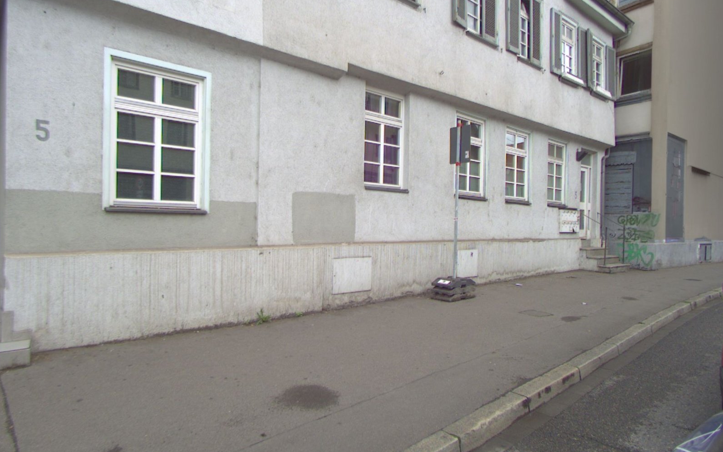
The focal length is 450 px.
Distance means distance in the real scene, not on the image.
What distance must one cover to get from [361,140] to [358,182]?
649 millimetres

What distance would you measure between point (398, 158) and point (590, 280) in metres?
5.66

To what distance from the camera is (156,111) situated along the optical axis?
5118 mm

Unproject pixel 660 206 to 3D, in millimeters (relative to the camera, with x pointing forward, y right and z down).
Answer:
(13863, 8684, -537)

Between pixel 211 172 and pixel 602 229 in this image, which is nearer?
pixel 211 172

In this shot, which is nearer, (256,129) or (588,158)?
(256,129)

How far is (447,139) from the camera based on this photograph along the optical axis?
881cm

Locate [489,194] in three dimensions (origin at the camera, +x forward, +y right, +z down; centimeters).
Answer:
(999, 276, -66)

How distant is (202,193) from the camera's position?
5.50 metres

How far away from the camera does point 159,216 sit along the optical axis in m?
5.08

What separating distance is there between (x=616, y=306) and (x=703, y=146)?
1092cm

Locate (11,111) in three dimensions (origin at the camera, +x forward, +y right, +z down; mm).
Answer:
(4110, -3385, -1066)

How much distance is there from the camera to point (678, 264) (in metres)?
14.4

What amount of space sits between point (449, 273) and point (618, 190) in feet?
29.8

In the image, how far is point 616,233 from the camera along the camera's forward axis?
583 inches

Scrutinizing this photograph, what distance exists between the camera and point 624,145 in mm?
14661

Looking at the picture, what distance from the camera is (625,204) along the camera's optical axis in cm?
1465

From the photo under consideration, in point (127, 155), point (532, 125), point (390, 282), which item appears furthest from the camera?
point (532, 125)

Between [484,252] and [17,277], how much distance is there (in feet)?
26.5

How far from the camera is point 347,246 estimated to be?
6.91 metres

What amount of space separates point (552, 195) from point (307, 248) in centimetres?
831

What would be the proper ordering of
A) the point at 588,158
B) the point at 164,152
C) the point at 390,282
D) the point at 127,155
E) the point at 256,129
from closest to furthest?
the point at 127,155, the point at 164,152, the point at 256,129, the point at 390,282, the point at 588,158

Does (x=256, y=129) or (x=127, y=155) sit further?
(x=256, y=129)
